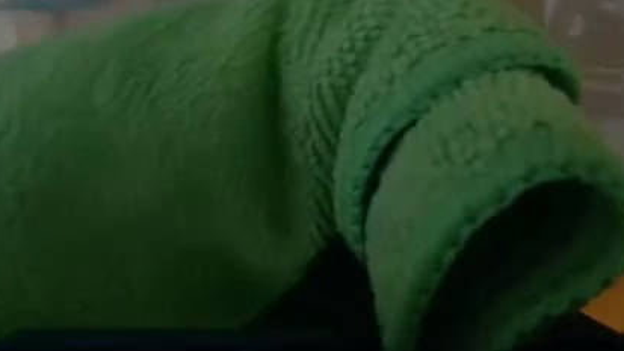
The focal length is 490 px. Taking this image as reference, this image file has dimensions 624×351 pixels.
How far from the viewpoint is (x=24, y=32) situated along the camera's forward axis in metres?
0.151

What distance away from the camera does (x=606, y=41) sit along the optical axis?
11.0 centimetres

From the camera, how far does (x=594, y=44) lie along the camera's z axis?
4.38 inches

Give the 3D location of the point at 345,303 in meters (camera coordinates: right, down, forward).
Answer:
(0.005, 0.017, 0.066)

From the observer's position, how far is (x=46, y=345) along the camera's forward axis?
36mm

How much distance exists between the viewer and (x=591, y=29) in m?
0.110

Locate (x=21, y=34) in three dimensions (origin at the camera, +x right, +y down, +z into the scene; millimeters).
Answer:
(-86, -42, 152)

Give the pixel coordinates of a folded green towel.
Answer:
[251,182]

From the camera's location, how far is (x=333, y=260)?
0.080 metres

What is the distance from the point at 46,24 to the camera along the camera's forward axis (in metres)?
0.148

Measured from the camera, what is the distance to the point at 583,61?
11.4 centimetres
